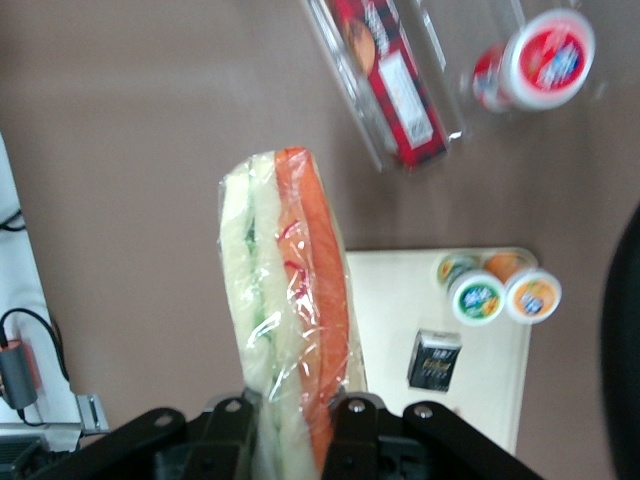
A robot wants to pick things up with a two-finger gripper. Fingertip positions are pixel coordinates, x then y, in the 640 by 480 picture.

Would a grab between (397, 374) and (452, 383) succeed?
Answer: Yes

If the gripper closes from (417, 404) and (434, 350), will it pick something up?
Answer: No

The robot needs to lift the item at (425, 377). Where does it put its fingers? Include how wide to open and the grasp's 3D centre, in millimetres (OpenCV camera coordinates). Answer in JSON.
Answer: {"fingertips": [[399, 356], [463, 350]], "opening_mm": 85, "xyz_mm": [141, 150, 508]}

